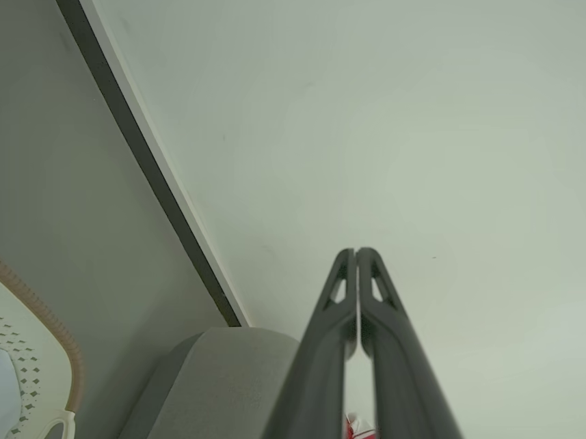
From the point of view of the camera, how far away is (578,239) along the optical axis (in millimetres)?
629

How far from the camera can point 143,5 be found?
56.5 centimetres

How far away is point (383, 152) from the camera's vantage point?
2.038ft

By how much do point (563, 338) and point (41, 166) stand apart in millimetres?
1234

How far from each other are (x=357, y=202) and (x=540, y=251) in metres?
0.43

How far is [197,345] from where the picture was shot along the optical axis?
68.6 cm

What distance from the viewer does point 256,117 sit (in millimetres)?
634

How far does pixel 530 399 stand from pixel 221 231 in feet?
3.82

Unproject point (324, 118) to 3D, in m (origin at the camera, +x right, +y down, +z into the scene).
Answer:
(0.057, -0.183, 0.607)

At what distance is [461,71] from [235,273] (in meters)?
0.69

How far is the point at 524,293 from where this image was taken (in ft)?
2.44

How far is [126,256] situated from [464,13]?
28.69 inches

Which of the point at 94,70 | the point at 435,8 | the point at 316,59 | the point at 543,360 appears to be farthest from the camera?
the point at 543,360

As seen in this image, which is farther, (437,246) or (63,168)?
(437,246)

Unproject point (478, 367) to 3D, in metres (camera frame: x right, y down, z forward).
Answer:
(0.580, 0.471, 0.953)

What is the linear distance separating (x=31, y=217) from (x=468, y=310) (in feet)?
3.01

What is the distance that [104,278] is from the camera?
64.4cm

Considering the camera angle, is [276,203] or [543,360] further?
[543,360]

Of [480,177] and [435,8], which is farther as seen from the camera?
[480,177]

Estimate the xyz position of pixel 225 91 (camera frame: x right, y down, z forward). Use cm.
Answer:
(-11.7, -22.6, 61.8)

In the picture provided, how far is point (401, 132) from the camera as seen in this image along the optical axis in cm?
59.1

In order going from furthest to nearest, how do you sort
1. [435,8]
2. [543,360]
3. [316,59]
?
[543,360], [316,59], [435,8]

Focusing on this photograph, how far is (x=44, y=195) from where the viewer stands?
0.56 metres
